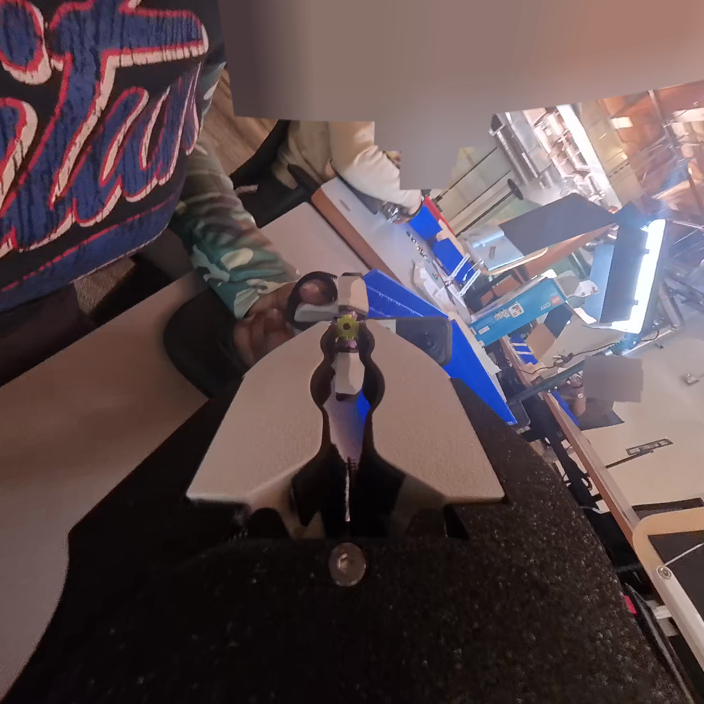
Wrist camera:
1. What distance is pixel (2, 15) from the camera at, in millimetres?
Roughly 103 millimetres from the viewpoint.
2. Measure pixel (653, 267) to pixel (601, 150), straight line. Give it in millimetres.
Best guess: 4493 millimetres.
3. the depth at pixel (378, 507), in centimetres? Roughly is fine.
Pixel (378, 507) sits about 23 centimetres away.
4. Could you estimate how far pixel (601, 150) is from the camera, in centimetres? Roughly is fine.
It's roughly 382 centimetres from the lens.
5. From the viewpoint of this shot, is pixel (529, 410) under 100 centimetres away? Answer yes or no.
no
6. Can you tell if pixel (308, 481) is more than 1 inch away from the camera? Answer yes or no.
yes
